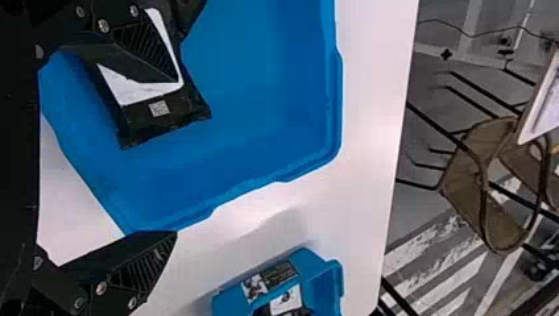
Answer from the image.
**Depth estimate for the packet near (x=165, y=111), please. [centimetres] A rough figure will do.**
roughly 24 cm

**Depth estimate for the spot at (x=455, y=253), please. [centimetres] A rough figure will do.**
roughly 335 cm

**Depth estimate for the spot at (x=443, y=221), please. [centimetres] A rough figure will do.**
roughly 273 cm

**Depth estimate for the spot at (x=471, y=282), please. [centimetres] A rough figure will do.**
roughly 431 cm

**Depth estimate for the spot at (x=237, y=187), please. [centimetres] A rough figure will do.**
roughly 30 cm

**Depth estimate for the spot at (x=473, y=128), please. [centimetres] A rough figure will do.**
roughly 126 cm

